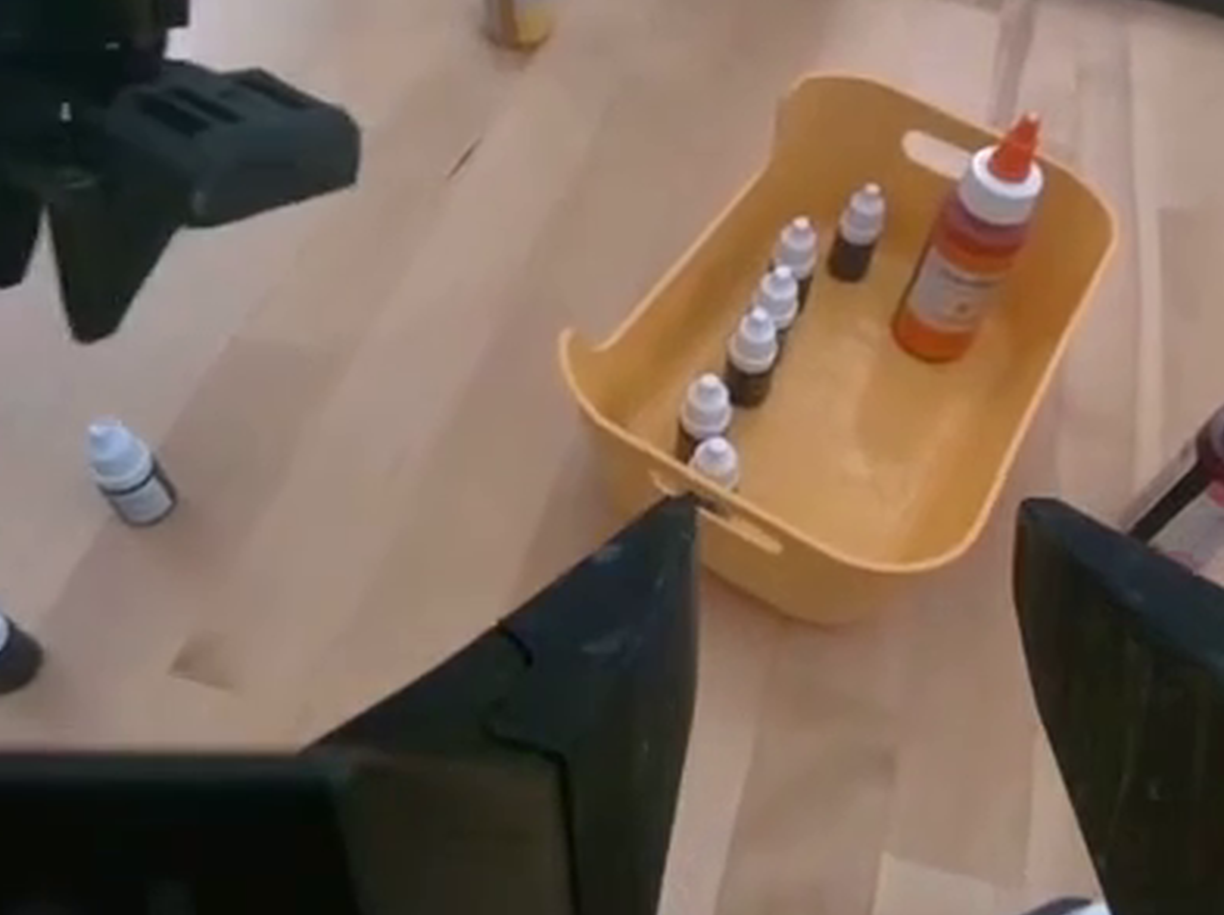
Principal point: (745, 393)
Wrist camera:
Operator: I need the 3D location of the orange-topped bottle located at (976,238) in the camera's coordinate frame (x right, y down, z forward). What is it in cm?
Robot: (8.8, -5.4, 37.7)
